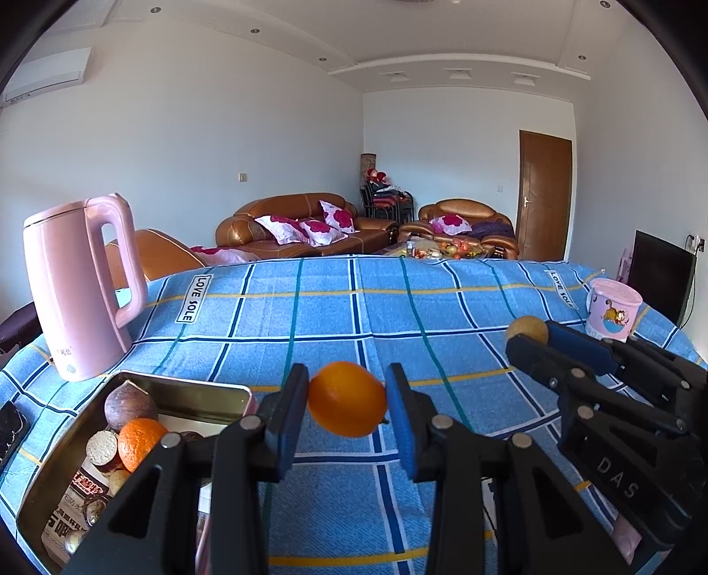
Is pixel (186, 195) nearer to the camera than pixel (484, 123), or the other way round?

pixel (186, 195)

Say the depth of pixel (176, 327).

0.32 metres

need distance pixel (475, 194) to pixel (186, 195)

3.74 metres

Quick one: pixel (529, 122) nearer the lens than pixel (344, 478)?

no

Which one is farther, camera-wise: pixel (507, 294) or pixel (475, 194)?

pixel (475, 194)

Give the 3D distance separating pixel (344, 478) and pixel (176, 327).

0.29 metres

